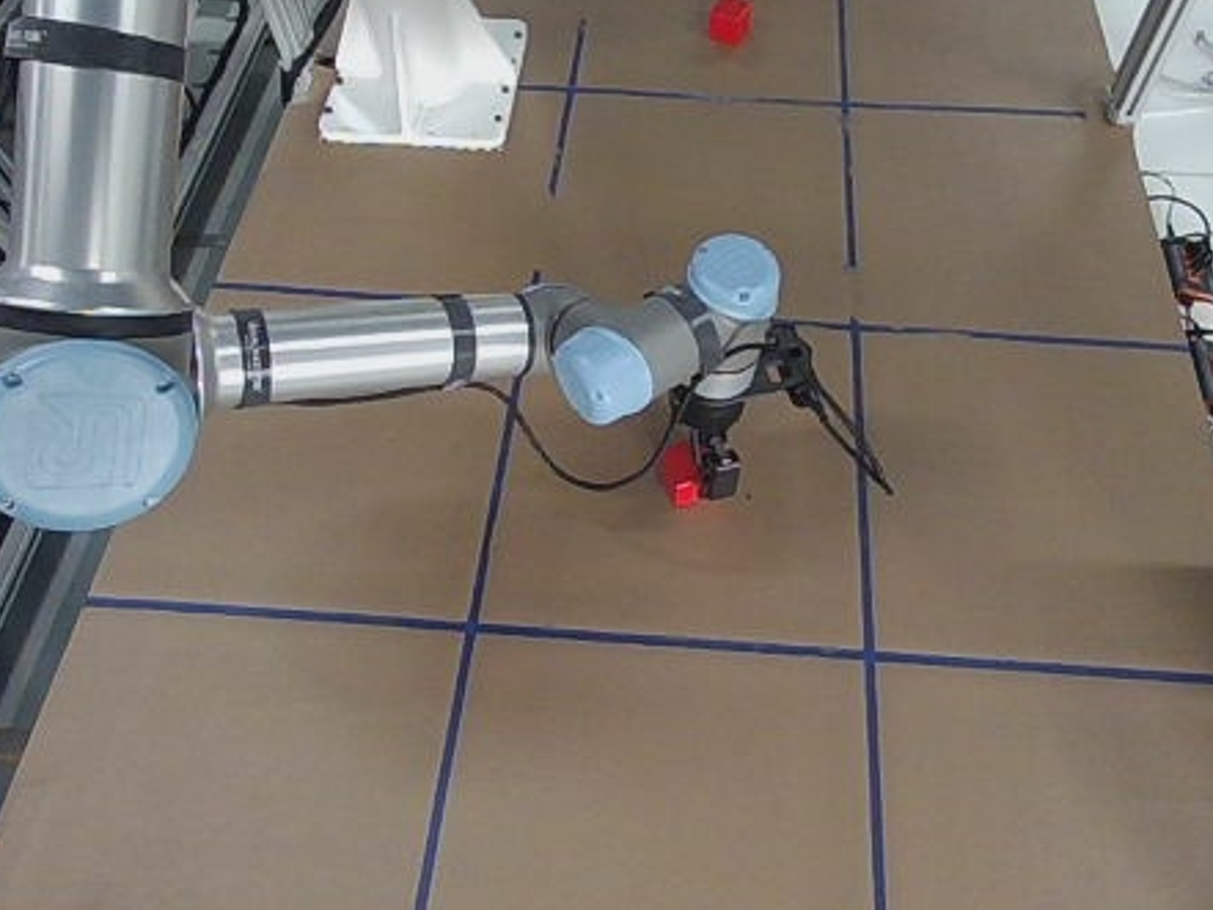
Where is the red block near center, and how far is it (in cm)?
(730, 17), 151.8 cm
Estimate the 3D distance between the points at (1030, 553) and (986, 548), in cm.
4.6
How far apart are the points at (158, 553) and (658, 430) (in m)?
0.547
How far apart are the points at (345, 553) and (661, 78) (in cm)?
82.1
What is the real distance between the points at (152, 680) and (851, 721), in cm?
68.0
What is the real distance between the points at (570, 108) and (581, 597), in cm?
73.2
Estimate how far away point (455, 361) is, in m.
0.845
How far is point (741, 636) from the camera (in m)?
1.018
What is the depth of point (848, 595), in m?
1.042
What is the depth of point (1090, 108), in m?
1.455
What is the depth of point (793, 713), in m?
0.975
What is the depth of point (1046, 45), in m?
1.544
